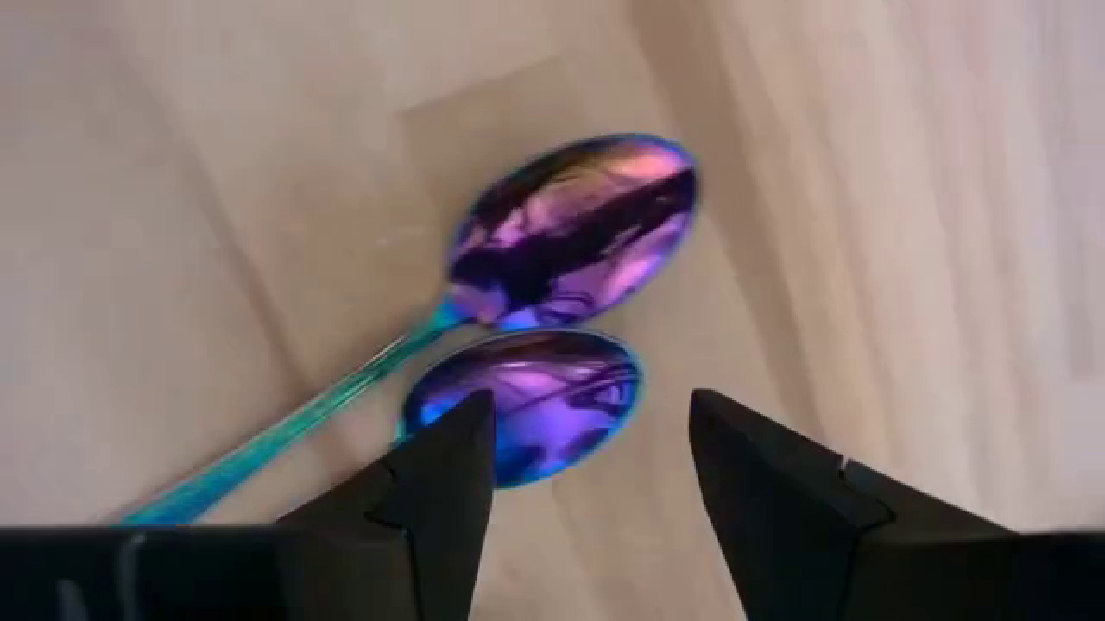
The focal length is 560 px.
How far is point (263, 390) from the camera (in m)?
0.140
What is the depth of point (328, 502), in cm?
6.2
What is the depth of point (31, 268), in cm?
12.4
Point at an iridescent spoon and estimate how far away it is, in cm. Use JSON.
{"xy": [561, 373], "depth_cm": 13.6}
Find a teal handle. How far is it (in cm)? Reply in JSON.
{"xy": [178, 508], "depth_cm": 13.9}
